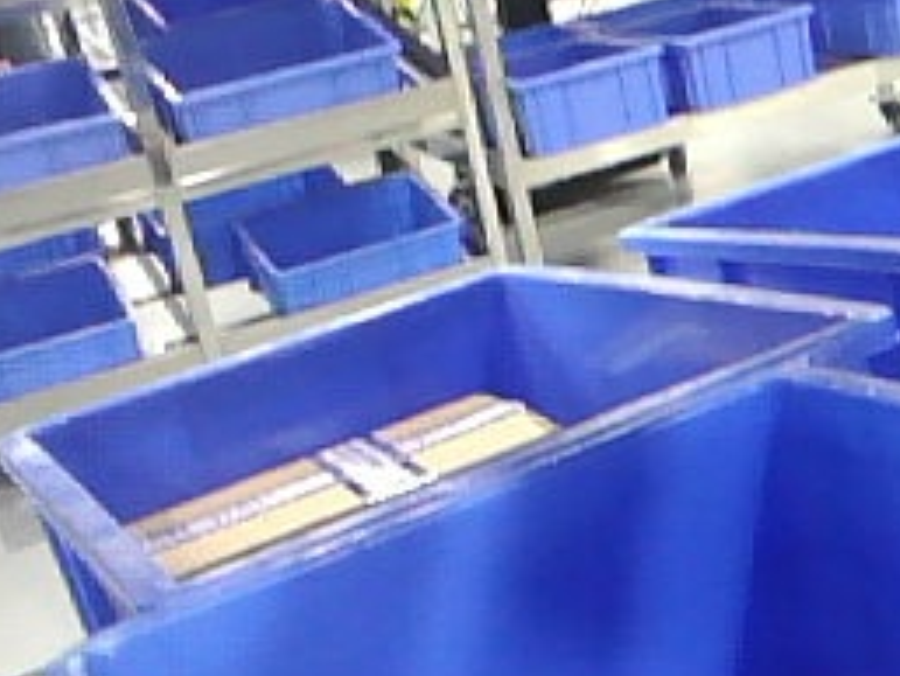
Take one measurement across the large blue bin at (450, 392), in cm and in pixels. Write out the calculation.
Real span ≈ 34.2 cm
Endpoints: (54, 528), (740, 294)
Span in pixels = √((740 - 54)² + (528 - 294)²) = 725 px
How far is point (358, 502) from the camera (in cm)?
95.8
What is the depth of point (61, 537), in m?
0.826
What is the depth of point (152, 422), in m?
1.043
